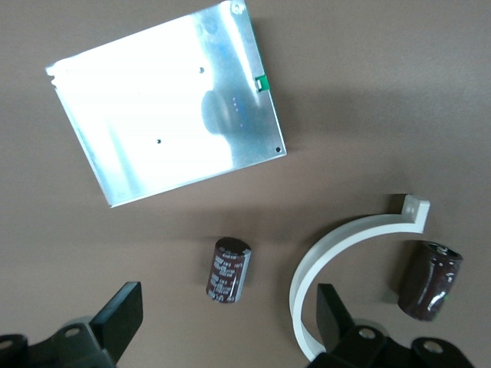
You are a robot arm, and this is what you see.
Describe the electrolytic capacitor's position with the gripper's fingertips as the reference point: three values x, y, z in cm, camera axes x right, y down, z forward.
=> (-0.4, 0.4, 7.0)
